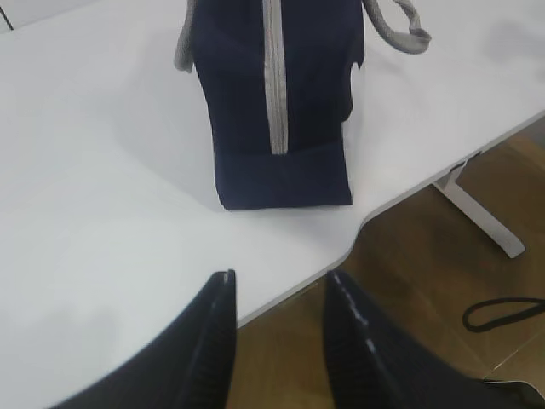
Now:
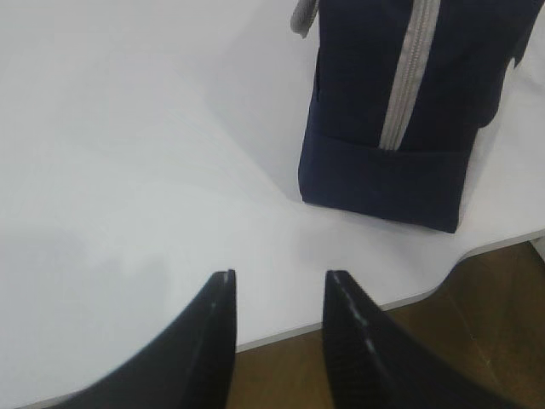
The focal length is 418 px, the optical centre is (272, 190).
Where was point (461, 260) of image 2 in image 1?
[364, 223]
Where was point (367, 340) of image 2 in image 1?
on the gripper
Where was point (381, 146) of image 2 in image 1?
[273, 153]
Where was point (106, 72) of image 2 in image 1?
[9, 135]
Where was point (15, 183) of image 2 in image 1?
out of view
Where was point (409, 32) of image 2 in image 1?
[266, 67]
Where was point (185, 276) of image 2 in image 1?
[139, 303]
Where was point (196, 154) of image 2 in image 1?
[120, 193]
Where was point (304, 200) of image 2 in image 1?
[226, 209]
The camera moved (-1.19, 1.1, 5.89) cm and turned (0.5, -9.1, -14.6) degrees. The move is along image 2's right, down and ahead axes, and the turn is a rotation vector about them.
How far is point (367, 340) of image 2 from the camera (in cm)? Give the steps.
Same point in image 1: it moves with the camera, so can't triangulate
Depth by eye ≈ 8.2 cm
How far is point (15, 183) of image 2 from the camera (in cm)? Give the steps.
Same point in image 1: out of view, so can't triangulate
Depth by eye ≈ 41.5 cm
